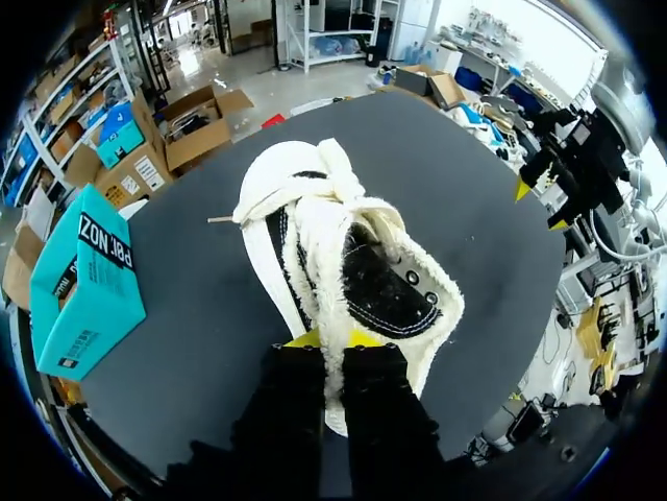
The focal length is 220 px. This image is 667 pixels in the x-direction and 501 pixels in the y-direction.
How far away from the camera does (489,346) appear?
0.792 feet

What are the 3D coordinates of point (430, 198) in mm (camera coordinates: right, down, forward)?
(164, -80, 350)

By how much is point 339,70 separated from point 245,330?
3.176 metres

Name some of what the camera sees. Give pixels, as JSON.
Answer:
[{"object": "fluffy cream tongue", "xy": [332, 261]}, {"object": "shoe", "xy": [283, 188]}, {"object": "lace knot", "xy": [336, 192]}]

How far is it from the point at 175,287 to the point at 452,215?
0.462m

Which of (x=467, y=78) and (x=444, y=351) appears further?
(x=467, y=78)

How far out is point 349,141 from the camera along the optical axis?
407 mm

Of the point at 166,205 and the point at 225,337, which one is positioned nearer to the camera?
the point at 225,337

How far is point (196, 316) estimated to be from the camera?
0.250 meters

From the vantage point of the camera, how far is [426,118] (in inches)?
18.88

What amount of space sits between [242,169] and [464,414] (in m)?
0.541

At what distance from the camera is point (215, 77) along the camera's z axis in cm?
230.4

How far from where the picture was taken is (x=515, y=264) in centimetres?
30.0

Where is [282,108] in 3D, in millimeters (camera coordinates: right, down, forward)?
(-500, -1302, 1760)

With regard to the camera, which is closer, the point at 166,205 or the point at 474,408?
the point at 474,408

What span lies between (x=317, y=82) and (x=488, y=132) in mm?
2084

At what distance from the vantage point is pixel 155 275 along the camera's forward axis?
270 millimetres

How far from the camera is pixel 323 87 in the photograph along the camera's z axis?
1.992m
